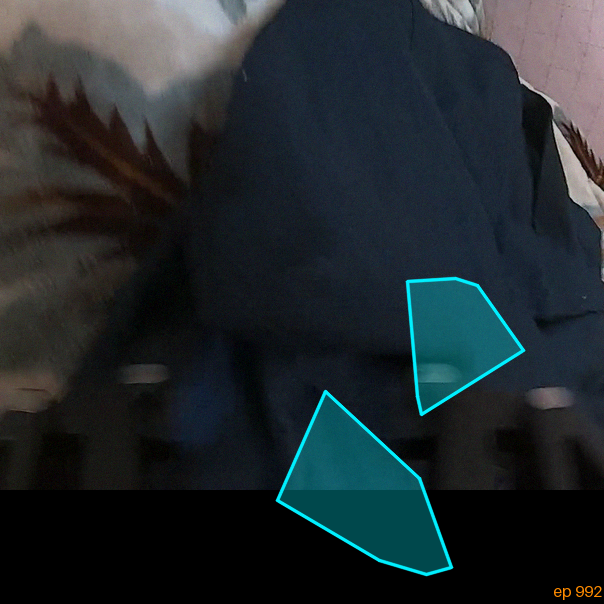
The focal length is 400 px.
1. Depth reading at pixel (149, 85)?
approximately 13.0 centimeters
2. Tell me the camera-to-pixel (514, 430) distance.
approximately 6.7 centimeters
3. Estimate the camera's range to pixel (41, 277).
approximately 10.4 centimeters
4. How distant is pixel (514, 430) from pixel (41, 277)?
approximately 13.0 centimeters
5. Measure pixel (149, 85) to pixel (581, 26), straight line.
approximately 41.3 centimeters
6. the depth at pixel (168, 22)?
approximately 13.5 centimeters
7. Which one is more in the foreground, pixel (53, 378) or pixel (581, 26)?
pixel (53, 378)
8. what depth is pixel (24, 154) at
approximately 10.3 centimeters
